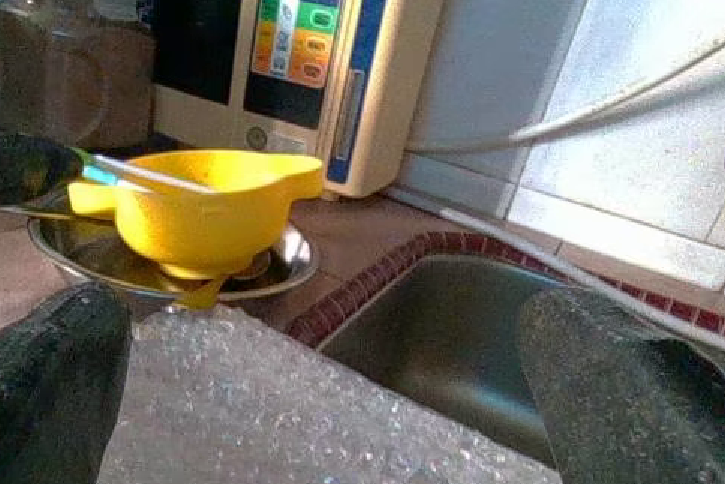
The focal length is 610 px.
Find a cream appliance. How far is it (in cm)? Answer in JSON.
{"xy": [295, 35], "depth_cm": 46.0}
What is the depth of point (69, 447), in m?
0.074
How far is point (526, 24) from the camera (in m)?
0.530
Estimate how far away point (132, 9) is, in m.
0.478
